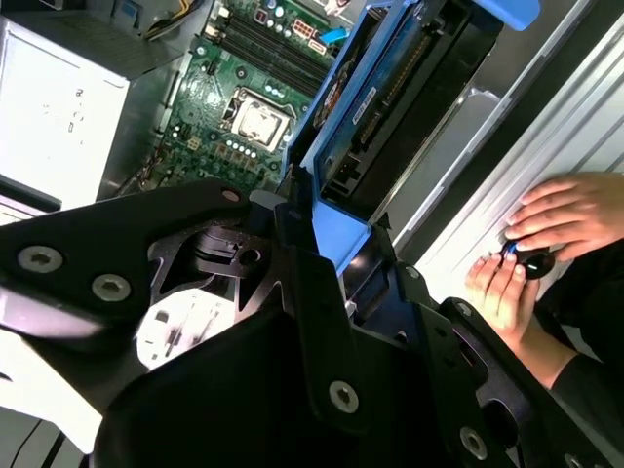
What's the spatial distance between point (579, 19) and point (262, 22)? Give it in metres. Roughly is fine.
about 0.26 metres

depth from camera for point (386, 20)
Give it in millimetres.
about 143 millimetres

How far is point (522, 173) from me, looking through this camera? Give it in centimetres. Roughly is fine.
about 48 centimetres

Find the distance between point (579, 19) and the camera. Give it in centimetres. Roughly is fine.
about 24 centimetres

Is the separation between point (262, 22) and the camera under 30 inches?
yes

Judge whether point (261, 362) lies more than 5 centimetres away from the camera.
yes

